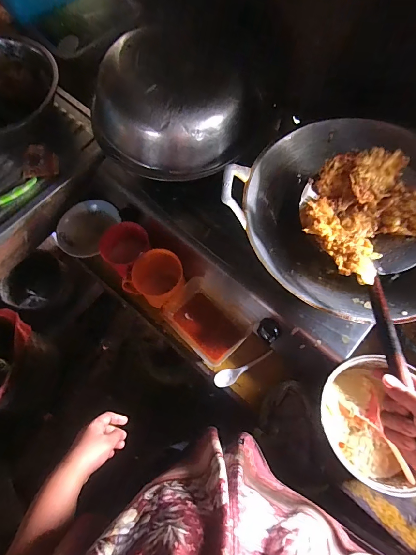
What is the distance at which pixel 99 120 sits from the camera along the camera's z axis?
2.168 feet

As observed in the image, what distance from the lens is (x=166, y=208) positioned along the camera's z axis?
29.34 inches

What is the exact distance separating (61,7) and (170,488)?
103.7 centimetres

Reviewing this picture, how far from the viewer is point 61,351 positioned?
1.405 metres

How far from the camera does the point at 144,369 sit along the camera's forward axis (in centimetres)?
135.5

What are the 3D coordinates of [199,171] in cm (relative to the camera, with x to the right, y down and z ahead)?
(-1.8, -21.4, 66.7)

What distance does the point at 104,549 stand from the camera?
0.811ft

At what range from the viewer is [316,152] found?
658 mm

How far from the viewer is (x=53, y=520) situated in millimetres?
408

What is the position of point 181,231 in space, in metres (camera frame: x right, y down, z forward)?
(-0.059, -0.104, 0.745)

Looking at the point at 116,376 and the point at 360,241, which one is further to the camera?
the point at 116,376

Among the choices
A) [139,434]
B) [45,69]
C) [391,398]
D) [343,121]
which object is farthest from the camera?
[139,434]

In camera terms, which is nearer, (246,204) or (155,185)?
(246,204)

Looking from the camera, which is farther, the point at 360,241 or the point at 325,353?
the point at 325,353

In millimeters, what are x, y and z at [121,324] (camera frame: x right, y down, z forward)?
(-368, 198, 1401)

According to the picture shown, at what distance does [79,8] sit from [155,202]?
51.8 centimetres

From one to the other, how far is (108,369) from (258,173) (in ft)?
3.596

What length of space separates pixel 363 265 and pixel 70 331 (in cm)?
125.9

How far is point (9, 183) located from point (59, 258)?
1.948 ft

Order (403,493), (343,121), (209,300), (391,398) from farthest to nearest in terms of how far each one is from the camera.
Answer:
(209,300) > (343,121) > (403,493) > (391,398)

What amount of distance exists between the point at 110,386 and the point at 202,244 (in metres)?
0.915

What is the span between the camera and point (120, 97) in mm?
629

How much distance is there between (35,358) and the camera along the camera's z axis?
1.227 m
